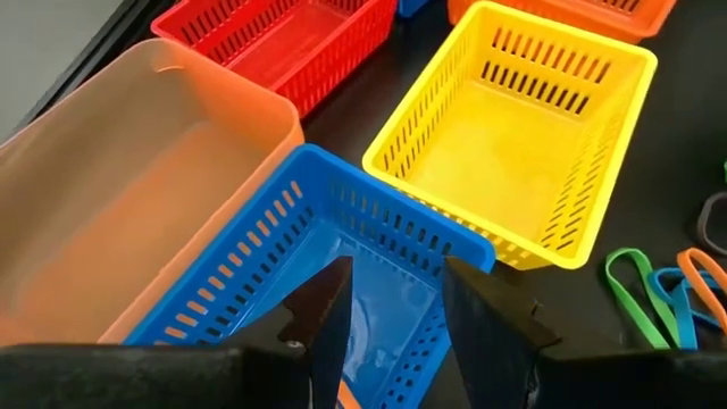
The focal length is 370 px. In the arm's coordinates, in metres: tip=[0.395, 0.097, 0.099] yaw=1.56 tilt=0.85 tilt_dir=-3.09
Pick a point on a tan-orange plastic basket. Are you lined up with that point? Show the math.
Tan-orange plastic basket: at (132, 169)
Going straight down, the gripper lands at: (398, 334)
Gap right in the picture ≈ -0.178 m
Gap up in the picture ≈ 0.107 m
Picture right, in the arm's axes = (cos(yaw), sin(yaw)) = (cos(1.56), sin(1.56)) = (0.011, 1.000)
Picture up, in the arm's axes = (-sin(yaw), cos(yaw)) = (-1.000, 0.011)
Move = gap right × picture right + gap up × picture up = -0.178 × (0.011, 1.000) + 0.107 × (-1.000, 0.011) = (-0.109, -0.177) m
Target = tip + move = (0.395, 0.097) + (-0.109, -0.177) = (0.286, -0.080) m
Length of the move = √((-0.109)² + (-0.177)²) = 0.208 m
Lined up (within 0.02 m)? 0.208 ≥ 0.02, so no
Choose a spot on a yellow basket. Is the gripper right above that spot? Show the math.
Yellow basket: at (501, 143)
Going straight down, the gripper lands at: (398, 334)
Gap right in the picture ≈ 0.076 m
Gap up in the picture ≈ 0.124 m
Picture right, in the arm's axes = (cos(yaw), sin(yaw)) = (cos(1.56), sin(1.56)) = (0.011, 1.000)
Picture up, in the arm's axes = (-sin(yaw), cos(yaw)) = (-1.000, 0.011)
Move = gap right × picture right + gap up × picture up = 0.076 × (0.011, 1.000) + 0.124 × (-1.000, 0.011) = (-0.123, 0.077) m
Target = tip + move = (0.395, 0.097) + (-0.123, 0.077) = (0.272, 0.174) m
Length of the move = √((-0.123)² + 0.077²) = 0.145 m
Lined up (within 0.02 m)? 0.145 ≥ 0.02, so no
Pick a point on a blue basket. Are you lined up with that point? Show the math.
Blue basket: at (324, 214)
Going straight down, the gripper lands at: (398, 334)
Gap right in the picture ≈ -0.044 m
Gap up in the picture ≈ 0.071 m
Picture right, in the arm's axes = (cos(yaw), sin(yaw)) = (cos(1.56), sin(1.56)) = (0.011, 1.000)
Picture up, in the arm's axes = (-sin(yaw), cos(yaw)) = (-1.000, 0.011)
Move = gap right × picture right + gap up × picture up = -0.044 × (0.011, 1.000) + 0.071 × (-1.000, 0.011) = (-0.071, -0.043) m
Target = tip + move = (0.395, 0.097) + (-0.071, -0.043) = (0.324, 0.054) m
Length of the move = √((-0.071)² + (-0.043)²) = 0.083 m
Lined up (within 0.02 m)? 0.083 ≥ 0.02, so no
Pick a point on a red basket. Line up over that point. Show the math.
Red basket: at (293, 44)
Going straight down, the gripper lands at: (398, 334)
Gap right in the picture ≈ -0.079 m
Gap up in the picture ≈ 0.231 m
Picture right, in the arm's axes = (cos(yaw), sin(yaw)) = (cos(1.56), sin(1.56)) = (0.011, 1.000)
Picture up, in the arm's axes = (-sin(yaw), cos(yaw)) = (-1.000, 0.011)
Move = gap right × picture right + gap up × picture up = -0.079 × (0.011, 1.000) + 0.231 × (-1.000, 0.011) = (-0.232, -0.076) m
Target = tip + move = (0.395, 0.097) + (-0.232, -0.076) = (0.163, 0.021) m
Length of the move = √((-0.232)² + (-0.076)²) = 0.244 m
Lined up to begin with (within 0.02 m)? 0.244 ≥ 0.02, so no
